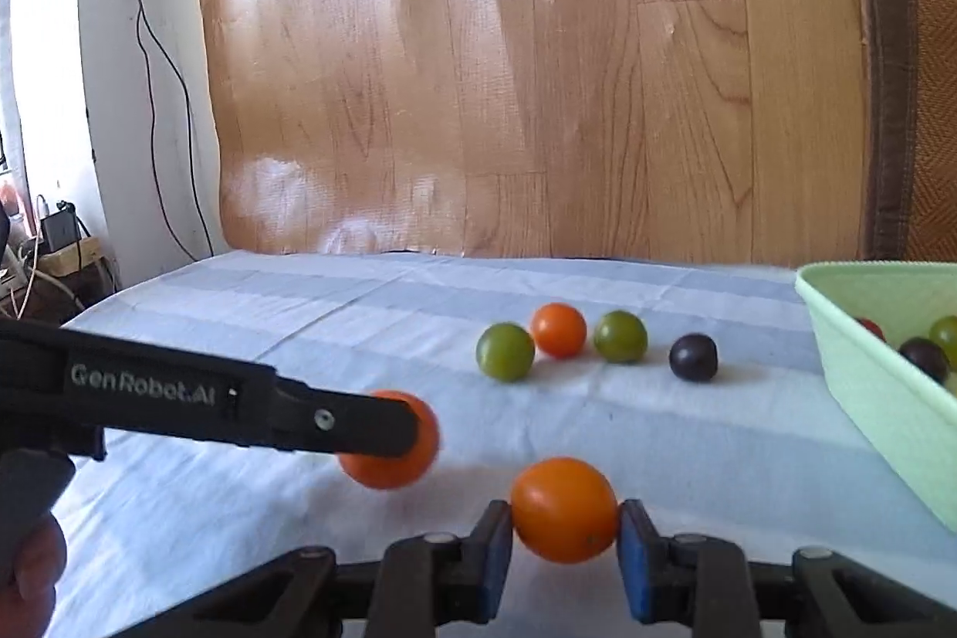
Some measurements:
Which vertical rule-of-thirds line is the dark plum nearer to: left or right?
right
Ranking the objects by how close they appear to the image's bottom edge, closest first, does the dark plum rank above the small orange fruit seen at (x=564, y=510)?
no
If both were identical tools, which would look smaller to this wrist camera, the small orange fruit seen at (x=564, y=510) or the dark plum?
the dark plum
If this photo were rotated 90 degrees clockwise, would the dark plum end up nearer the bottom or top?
bottom
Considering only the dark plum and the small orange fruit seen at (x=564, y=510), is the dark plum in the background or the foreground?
the background
